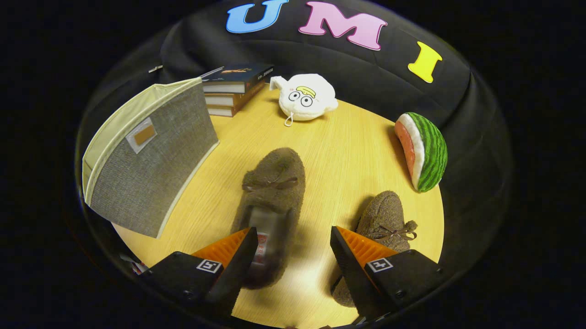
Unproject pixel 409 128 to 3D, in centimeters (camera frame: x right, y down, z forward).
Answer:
(31.9, -13.7, 31.9)

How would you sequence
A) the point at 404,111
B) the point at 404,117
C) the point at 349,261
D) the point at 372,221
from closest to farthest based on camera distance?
1. the point at 349,261
2. the point at 372,221
3. the point at 404,117
4. the point at 404,111

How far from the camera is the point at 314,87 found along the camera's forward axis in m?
0.33

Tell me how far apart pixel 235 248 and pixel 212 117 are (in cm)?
39.8

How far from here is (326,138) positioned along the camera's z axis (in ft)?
1.17

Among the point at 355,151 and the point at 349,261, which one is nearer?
the point at 349,261

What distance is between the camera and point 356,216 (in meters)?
0.24

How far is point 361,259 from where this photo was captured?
7.8 cm

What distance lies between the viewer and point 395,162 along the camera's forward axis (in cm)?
34.1

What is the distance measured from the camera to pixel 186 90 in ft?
0.46

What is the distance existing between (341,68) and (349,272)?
747mm

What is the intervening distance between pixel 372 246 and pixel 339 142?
0.996 ft

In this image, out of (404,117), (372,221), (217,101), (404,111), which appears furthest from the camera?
(404,111)

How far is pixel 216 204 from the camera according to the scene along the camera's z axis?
0.726ft

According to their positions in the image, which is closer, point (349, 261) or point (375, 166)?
point (349, 261)

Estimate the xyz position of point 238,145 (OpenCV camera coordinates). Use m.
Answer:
(-0.128, -0.061, 0.307)

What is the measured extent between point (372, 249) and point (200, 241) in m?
0.24

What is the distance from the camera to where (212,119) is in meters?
0.34

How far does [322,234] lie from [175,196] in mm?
264

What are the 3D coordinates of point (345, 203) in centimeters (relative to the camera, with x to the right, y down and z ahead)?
(8.8, 6.9, 25.5)

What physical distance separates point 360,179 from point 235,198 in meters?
0.25

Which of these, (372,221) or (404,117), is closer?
(372,221)

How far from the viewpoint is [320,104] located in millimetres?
338
